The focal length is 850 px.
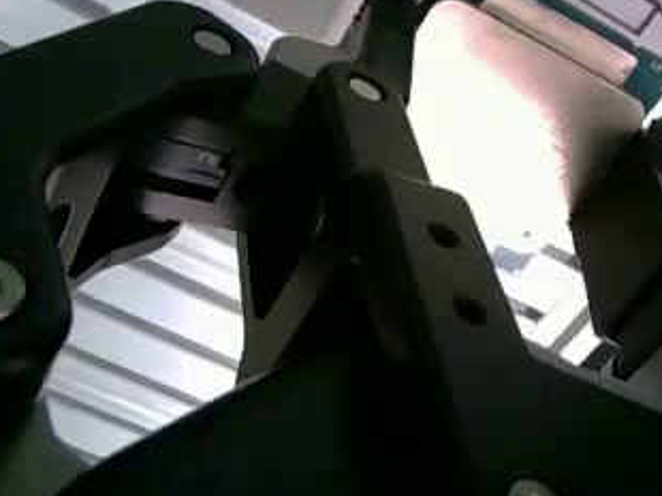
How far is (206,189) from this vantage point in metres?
0.108

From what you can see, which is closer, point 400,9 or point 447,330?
point 447,330

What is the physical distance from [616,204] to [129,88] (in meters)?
0.084

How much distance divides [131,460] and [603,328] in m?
0.090

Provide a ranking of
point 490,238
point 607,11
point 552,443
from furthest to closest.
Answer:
point 607,11
point 490,238
point 552,443

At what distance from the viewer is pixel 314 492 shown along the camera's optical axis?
0.224 ft

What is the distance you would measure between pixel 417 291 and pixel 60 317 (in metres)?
0.030

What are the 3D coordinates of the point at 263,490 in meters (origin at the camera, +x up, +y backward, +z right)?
(-0.018, -0.067, -0.005)

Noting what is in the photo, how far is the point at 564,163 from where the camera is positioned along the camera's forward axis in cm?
14.5

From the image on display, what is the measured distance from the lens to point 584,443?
0.071m

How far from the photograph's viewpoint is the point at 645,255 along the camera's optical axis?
0.129 m

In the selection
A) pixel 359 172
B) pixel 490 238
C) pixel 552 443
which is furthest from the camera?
pixel 490 238

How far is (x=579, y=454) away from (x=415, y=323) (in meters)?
0.018

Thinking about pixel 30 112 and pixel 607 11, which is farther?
pixel 607 11

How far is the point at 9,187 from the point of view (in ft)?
0.257

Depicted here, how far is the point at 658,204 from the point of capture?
12.9 cm

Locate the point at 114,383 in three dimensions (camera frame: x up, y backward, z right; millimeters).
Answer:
(-76, -515, -122)

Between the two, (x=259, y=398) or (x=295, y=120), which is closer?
(x=259, y=398)

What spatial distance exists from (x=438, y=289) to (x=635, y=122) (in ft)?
0.252

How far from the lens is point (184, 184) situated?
107 mm

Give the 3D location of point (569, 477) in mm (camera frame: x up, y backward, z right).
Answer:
(-18, -68, 19)

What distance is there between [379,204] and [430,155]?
0.200 feet

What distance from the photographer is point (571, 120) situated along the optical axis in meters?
0.139
